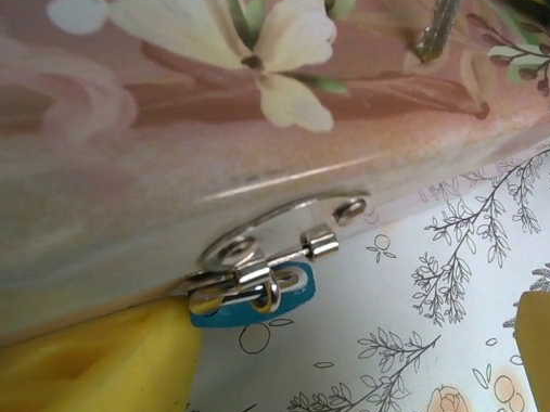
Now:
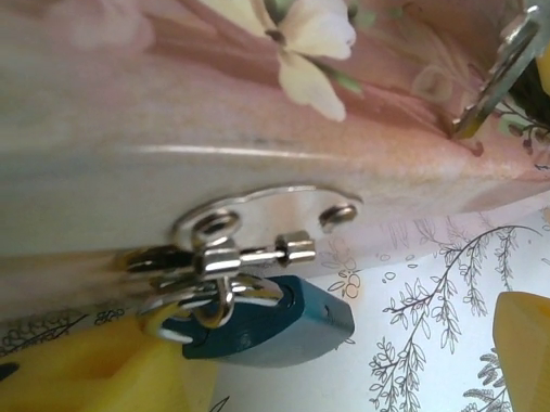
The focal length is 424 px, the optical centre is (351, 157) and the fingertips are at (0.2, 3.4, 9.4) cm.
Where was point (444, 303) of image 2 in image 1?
[491, 221]
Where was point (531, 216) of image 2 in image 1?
out of view
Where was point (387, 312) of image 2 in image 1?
[429, 230]
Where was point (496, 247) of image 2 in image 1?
out of view
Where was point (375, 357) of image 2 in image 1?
[418, 269]
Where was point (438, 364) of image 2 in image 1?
[485, 277]
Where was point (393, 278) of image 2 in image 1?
[434, 199]
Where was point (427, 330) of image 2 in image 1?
[473, 246]
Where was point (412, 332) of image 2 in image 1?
[456, 247]
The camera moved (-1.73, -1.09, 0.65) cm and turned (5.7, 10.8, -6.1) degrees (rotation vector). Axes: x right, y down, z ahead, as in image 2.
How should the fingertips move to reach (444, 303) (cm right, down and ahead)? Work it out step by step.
In image 1: (491, 221)
Lens distortion: small
With the camera's turn undone = (491, 221) rotated by (-5.7, -10.8, 6.1) degrees = (399, 272)
Parallax in x = 399 − 444 = -45 px
Pixels from centre = 399 − 351 = 48 px
Depth = (focal length × move right − pixels from centre × move ahead) ÷ parallax = (424 × (-1.73) − 48 × 0.65) ÷ (-45) = (-733.52 − 31.2) ÷ (-45) = -764.72 ÷ (-45) = 17.0 cm
Right of the camera = (x − centre x) × depth ÷ focal length = (444 − 351) × 17.0 ÷ 424 = 3.7 cm
Down from the camera = (y − centre y) × depth ÷ focal length = (303 − 157) × 17.0 ÷ 424 = 5.9 cm
Offset = (right, down, depth) − fingertips = (3.7, 5.9, 17.0) − (0.2, 3.4, 9.4) = (3.5, 2.5, 7.6) cm
Between the fingers? no
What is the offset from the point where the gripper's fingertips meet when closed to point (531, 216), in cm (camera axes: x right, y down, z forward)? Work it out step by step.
In image 1: out of view, so can't triangulate
Estimated depth ≈ 25.1 cm
Right of the camera = (x − centre x) × depth ÷ focal length = (531 − 351) × 25.1 ÷ 424 = 10.7 cm
Down from the camera = (y − centre y) × depth ÷ focal length = (216 − 157) × 25.1 ÷ 424 = 3.5 cm
Offset = (right, down, depth) − fingertips = (10.7, 3.5, 25.1) − (0.2, 3.4, 9.4) = (10.5, 0.1, 15.7) cm
Between the fingers? no
